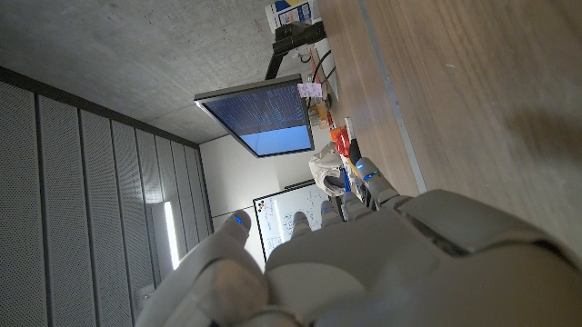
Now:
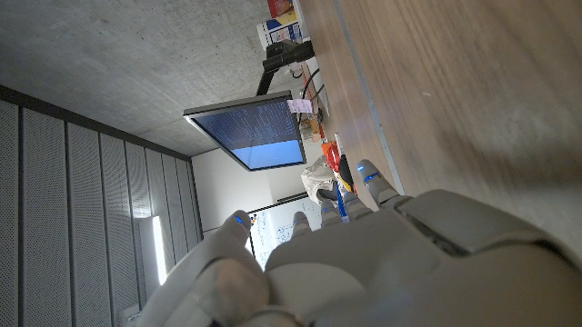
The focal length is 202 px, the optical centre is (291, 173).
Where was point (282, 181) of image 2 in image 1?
[289, 167]
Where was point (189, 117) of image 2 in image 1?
[200, 102]
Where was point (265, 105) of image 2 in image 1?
[275, 89]
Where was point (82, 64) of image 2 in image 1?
[92, 51]
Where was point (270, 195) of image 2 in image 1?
[277, 182]
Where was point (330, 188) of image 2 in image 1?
[338, 175]
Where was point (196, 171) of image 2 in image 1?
[205, 158]
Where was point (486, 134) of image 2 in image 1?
[512, 100]
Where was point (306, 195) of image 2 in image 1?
[312, 182]
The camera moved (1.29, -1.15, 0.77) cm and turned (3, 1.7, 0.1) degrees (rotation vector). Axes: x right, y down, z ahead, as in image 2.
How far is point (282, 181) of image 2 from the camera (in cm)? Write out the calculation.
Same point in image 1: (289, 167)
Lens distortion: small
With the camera's turn undone = (289, 167) rotated by (-3, -1.7, -0.1) degrees = (283, 178)
Parallax in y = 178 - 181 = -3 px, too small to triangulate
Depth by eye: about 236.6 cm
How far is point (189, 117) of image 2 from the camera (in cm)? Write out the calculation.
Same point in image 1: (200, 102)
Lens distortion: small
With the camera's turn undone = (200, 102) rotated by (-3, -1.7, -0.1) degrees = (194, 113)
Parallax in x = 194 - 189 = 5 px, too small to triangulate
Depth by eye: about 68.1 cm
